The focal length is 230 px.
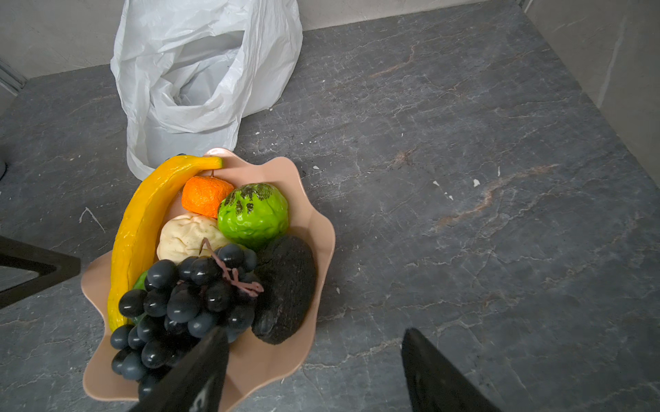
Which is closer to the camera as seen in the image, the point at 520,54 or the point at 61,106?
the point at 520,54

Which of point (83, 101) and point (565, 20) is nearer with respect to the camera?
point (565, 20)

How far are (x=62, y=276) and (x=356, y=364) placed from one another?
11.05 inches

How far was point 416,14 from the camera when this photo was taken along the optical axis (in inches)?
18.31

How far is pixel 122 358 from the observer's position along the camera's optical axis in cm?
18.5

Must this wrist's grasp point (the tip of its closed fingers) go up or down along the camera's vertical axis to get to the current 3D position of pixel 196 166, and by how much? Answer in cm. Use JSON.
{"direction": "up", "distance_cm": 9.2}

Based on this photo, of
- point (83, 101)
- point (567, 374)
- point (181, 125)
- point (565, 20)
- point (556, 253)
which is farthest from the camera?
point (83, 101)

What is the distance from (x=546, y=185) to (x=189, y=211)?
16.65 inches

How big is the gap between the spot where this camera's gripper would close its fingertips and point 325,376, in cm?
17.0

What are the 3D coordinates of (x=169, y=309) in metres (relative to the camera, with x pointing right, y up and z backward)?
(-0.093, -0.061, -0.146)

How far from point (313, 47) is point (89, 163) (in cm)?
46.1

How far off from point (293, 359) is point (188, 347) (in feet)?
0.25

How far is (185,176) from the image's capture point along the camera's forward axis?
261mm

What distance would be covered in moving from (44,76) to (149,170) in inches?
23.45

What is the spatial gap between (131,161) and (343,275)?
1.058ft

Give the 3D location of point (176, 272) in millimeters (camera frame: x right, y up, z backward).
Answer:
(-104, -46, -172)

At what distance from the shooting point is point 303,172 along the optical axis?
0.34 metres

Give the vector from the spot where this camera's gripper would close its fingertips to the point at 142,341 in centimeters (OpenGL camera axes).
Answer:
(-12.6, -4.3, -7.5)

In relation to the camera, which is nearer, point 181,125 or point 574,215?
point 574,215

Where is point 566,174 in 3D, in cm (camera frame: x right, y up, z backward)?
(30.5, 3.6, -28.1)

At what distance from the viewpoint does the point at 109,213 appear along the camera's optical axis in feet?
1.16

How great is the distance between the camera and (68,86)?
1.752ft

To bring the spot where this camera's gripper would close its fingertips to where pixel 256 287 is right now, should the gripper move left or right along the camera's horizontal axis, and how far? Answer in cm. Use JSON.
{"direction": "left", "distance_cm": 3.7}

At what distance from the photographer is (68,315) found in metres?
0.29

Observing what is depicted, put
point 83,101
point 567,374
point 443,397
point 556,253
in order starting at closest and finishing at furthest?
point 443,397
point 567,374
point 556,253
point 83,101

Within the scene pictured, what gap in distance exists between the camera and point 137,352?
6.72 inches

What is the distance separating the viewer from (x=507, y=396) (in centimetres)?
20.2
